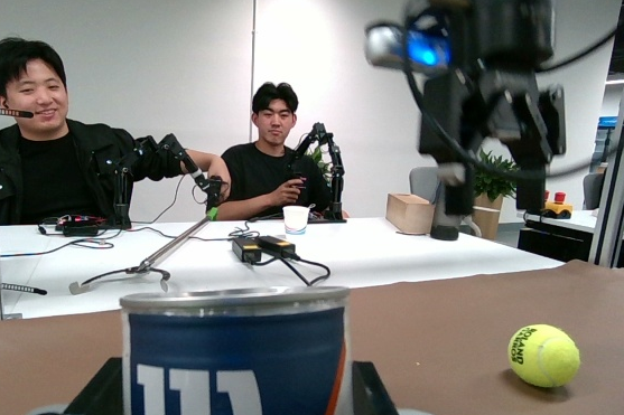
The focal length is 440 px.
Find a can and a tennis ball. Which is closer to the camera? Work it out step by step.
Can: at (239, 377), depth ≈ 11.8 cm
Tennis ball: at (542, 354), depth ≈ 45.4 cm
Depths: 11.8 < 45.4
Answer: can
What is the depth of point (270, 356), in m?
0.121
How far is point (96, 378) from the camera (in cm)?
13.9
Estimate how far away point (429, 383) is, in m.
0.472
